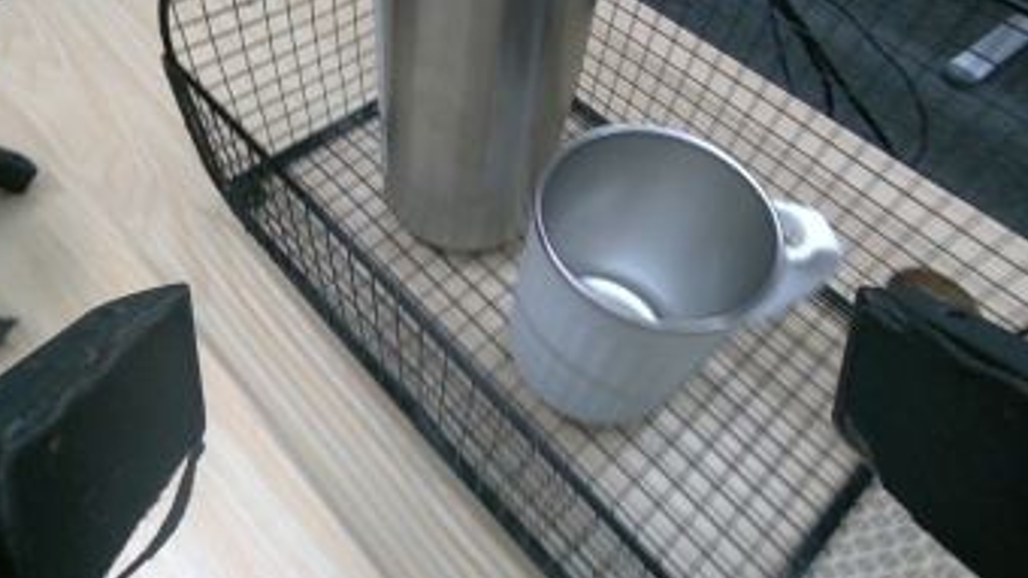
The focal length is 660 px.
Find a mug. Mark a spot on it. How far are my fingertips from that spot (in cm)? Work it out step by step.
Where the fingertips would meet: pixel (510, 298), depth ≈ 11.2 cm
Mug: pixel (642, 273), depth ≈ 31.8 cm
Forward = object depth - fingertip depth = 31.8 - 11.2 = 20.6 cm
Right of the fingertips ≈ 8.0 cm
Down from the fingertips ≈ 0.0 cm
Distance = √(forward² + right² + down²) = √(20.6² + 8.0² + 0.0²) = 22.1 cm
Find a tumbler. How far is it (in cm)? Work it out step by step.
Pixel: (476, 65)
Opposite edges: (385, 75), (579, 75)
Size in the image = 579 - 385 = 194 px
Real size ≈ 7.6 cm
Depth = focal length · real size / size in the image = 660 · 7.6 / 194 = 25.9 cm
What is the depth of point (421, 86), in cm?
25.1
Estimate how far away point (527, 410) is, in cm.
30.0
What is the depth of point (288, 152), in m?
0.374
